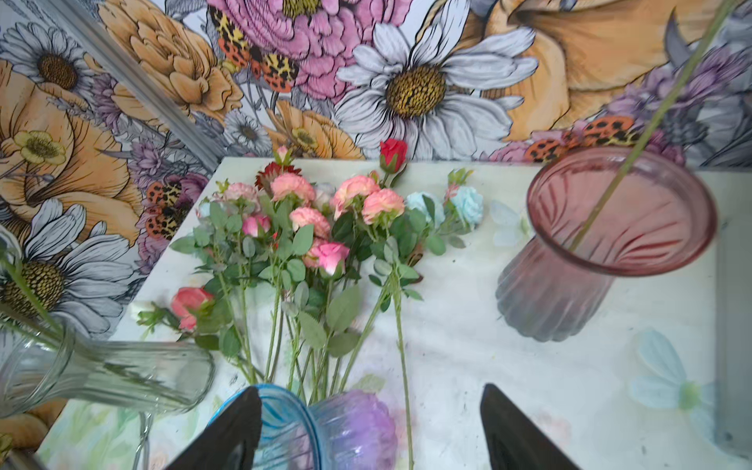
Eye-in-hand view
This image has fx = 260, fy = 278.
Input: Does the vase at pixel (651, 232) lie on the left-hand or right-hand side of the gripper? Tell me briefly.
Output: Right, no doubt.
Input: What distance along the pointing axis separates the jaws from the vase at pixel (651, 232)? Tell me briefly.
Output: Estimated 10.3 cm.
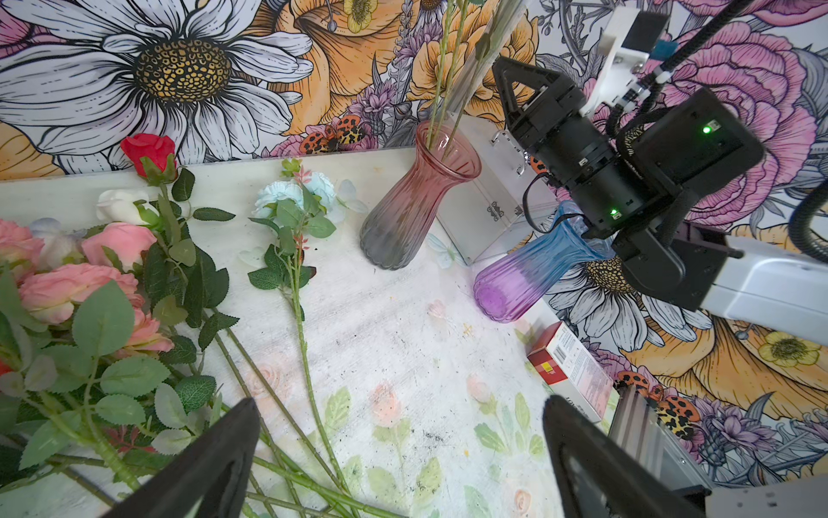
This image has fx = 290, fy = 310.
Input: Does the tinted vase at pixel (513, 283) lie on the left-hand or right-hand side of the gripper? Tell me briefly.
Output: Right, no doubt.
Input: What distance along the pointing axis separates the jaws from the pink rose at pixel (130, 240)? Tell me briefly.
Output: Estimated 21.7 cm.
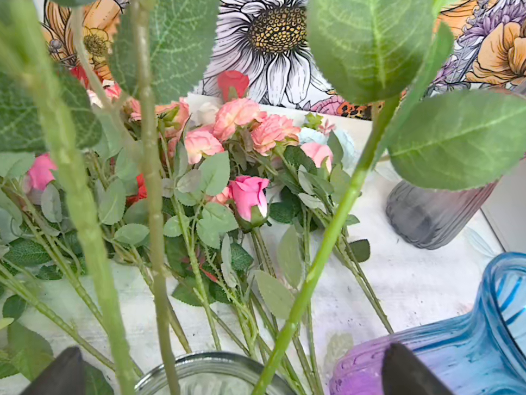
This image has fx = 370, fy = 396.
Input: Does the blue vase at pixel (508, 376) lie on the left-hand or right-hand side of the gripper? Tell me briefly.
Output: Right, no doubt.
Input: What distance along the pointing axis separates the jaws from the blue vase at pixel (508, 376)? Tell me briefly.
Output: Estimated 7.2 cm.
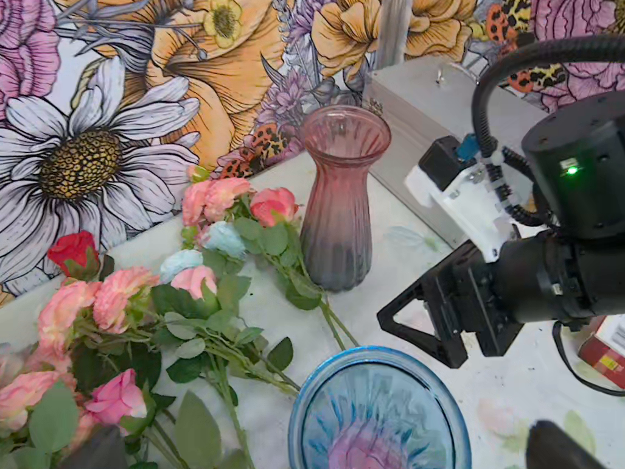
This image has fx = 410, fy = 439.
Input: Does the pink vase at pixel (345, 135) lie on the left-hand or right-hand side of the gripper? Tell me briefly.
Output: Right, no doubt.
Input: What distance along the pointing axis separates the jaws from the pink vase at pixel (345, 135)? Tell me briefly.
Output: Estimated 38.0 cm.
